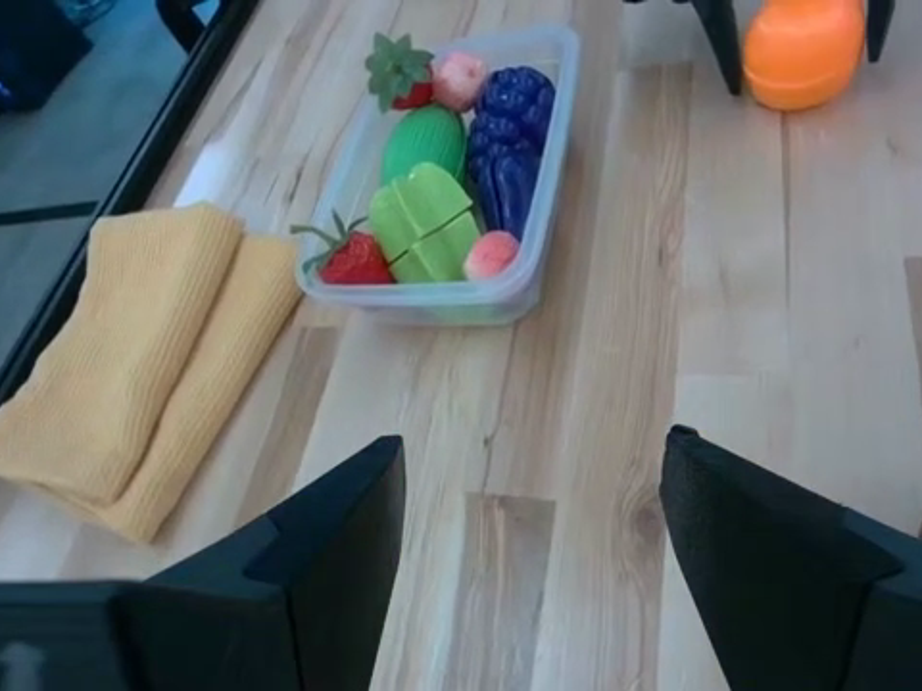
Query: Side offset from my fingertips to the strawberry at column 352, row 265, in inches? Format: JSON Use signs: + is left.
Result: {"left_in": 2.6}
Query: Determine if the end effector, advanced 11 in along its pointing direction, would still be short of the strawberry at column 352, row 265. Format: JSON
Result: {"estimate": false}
